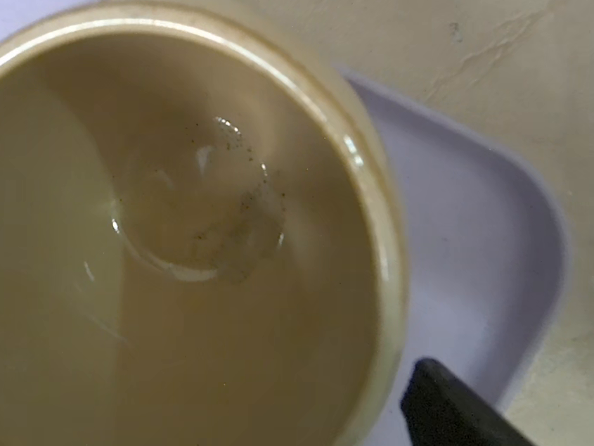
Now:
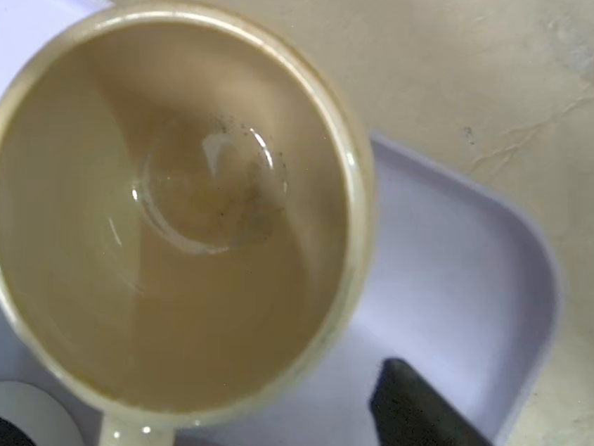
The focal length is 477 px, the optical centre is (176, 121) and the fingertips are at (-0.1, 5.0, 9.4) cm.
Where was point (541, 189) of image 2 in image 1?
[536, 87]
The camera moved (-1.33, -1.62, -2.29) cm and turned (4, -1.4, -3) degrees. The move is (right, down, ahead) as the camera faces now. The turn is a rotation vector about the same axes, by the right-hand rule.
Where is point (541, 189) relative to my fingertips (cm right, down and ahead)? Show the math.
In image 1: (536, 87)
Lens distortion: small, but non-square pixels can throw off triangulation
Depth by eye ≈ 17.2 cm
Right of the camera ≈ 13.2 cm
Down from the camera ≈ 2.3 cm
From the fingertips = (right, down, depth) − fingertips = (13.2, 2.3, 17.2) − (-0.1, 5.0, 9.4) = (13.3, -2.7, 7.8) cm
Is that point where the fingertips would close? no
